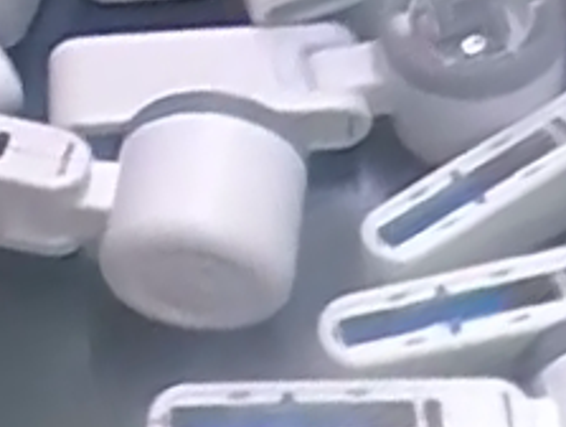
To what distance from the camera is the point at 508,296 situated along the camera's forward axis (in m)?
0.425

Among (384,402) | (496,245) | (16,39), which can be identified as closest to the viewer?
(384,402)

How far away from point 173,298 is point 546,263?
0.352ft

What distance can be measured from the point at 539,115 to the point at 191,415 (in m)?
0.147

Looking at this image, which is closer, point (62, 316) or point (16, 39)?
point (62, 316)

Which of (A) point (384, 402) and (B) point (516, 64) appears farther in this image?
(B) point (516, 64)

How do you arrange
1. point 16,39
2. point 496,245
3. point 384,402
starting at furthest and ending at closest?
point 16,39 → point 496,245 → point 384,402

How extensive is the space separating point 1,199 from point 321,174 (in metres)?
0.113

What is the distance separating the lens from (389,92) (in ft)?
1.531

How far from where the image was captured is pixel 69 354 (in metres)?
0.435

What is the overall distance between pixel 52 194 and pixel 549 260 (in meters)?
0.143

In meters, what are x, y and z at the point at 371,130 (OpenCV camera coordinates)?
(0.029, -0.027, 0.477)

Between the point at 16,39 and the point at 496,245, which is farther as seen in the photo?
the point at 16,39

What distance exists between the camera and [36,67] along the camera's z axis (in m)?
0.492

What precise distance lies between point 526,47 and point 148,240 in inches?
5.09

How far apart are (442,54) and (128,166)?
100mm

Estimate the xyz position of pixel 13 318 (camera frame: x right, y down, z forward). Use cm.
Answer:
(-8.0, 3.1, 43.9)

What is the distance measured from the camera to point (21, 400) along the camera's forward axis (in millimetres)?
425

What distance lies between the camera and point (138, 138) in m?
0.431

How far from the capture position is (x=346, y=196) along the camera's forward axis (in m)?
0.483

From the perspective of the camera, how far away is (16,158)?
419 millimetres

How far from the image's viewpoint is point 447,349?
416mm

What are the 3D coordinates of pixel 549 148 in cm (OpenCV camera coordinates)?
(8.0, -2.0, 45.1)
